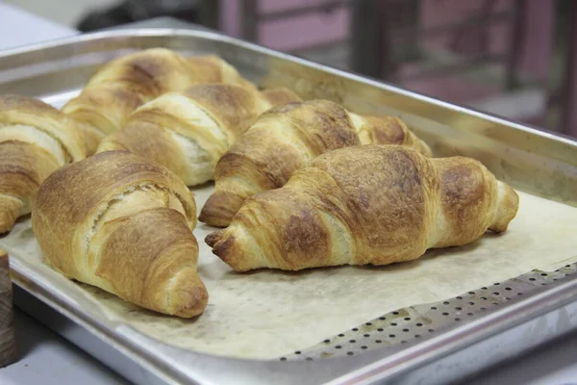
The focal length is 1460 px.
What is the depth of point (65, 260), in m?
0.687
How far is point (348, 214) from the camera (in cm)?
70.1
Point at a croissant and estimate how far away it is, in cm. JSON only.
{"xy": [367, 211], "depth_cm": 69.9}
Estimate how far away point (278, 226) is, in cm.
70.0
